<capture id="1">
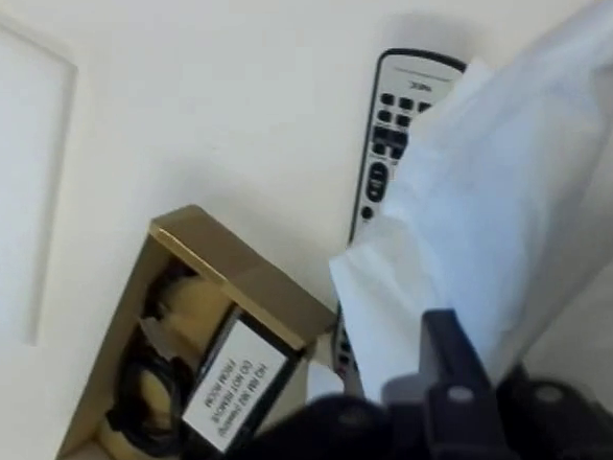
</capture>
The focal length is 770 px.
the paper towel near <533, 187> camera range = 14.5 cm
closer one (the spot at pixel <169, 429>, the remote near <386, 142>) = the remote near <386, 142>
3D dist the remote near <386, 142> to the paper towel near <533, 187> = 26.0 cm
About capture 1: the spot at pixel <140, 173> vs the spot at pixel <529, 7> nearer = the spot at pixel <529, 7>
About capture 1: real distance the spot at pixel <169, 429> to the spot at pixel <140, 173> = 18.5 cm
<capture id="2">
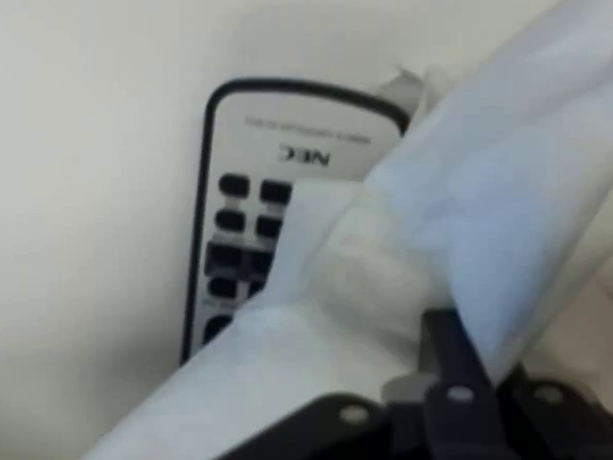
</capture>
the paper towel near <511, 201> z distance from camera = 14.7 cm
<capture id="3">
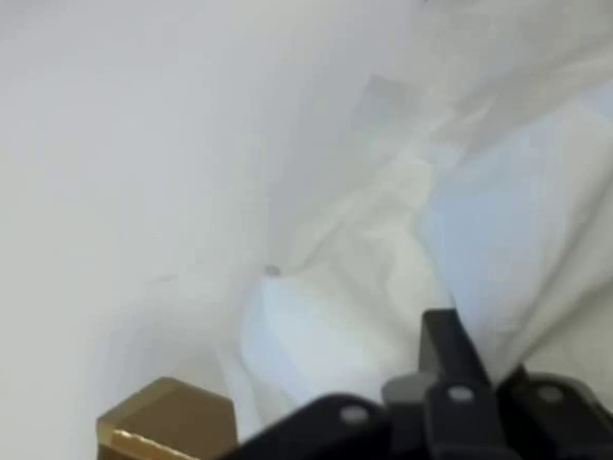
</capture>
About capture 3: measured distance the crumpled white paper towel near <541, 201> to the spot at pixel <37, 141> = 22.7 cm
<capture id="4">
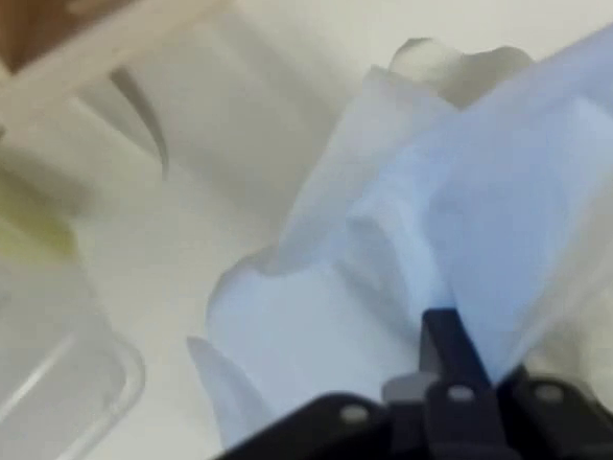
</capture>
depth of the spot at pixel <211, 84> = 32.3 cm
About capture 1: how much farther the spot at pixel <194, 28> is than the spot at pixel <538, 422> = 33.9 cm
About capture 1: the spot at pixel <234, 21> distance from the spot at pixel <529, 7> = 16.5 cm
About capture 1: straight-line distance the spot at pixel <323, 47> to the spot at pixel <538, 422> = 33.0 cm
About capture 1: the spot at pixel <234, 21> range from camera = 44.3 cm
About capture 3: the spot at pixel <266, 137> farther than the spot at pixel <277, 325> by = 9.4 cm
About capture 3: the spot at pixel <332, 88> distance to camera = 25.6 cm
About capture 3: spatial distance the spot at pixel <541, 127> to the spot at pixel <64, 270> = 22.6 cm
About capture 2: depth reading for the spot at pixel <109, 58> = 20.3 cm
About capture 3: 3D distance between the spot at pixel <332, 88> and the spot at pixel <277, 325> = 10.7 cm
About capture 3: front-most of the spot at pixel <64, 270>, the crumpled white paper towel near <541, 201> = the crumpled white paper towel near <541, 201>
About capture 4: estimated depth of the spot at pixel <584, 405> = 12.3 cm
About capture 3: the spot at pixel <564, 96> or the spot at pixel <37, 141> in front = the spot at pixel <564, 96>
